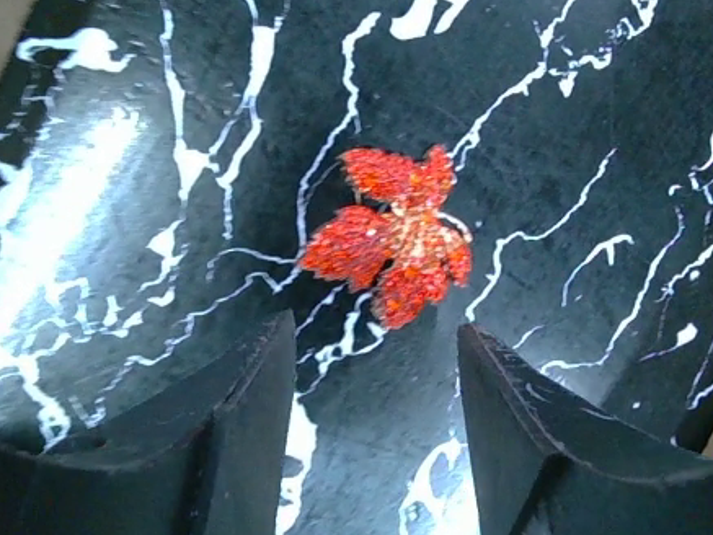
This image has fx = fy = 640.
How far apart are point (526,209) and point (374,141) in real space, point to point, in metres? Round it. about 0.05 m
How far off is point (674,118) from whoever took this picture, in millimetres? about 175 mm
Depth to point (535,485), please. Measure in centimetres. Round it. about 8 cm
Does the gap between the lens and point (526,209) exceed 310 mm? no
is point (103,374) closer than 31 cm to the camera yes
